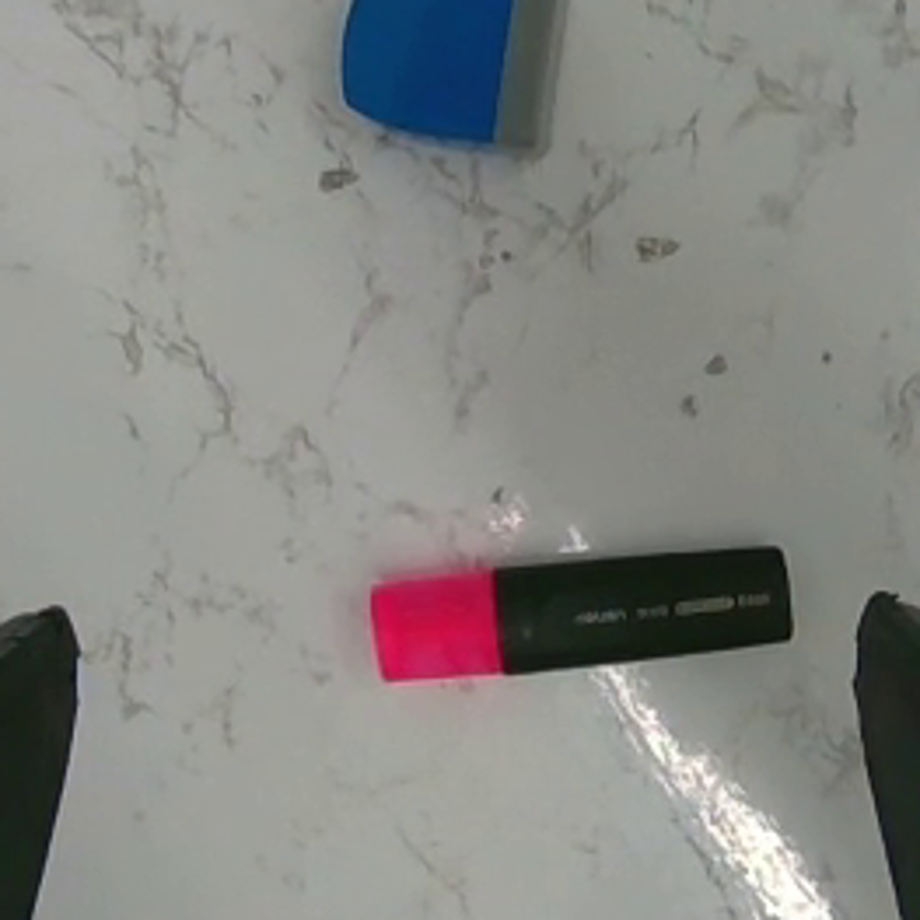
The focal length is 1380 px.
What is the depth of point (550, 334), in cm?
35.5
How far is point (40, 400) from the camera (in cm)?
37.9
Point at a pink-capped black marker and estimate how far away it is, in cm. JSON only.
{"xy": [561, 613], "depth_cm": 34.2}
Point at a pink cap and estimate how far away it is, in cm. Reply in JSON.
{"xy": [435, 627], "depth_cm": 34.8}
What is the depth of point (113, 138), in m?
0.371
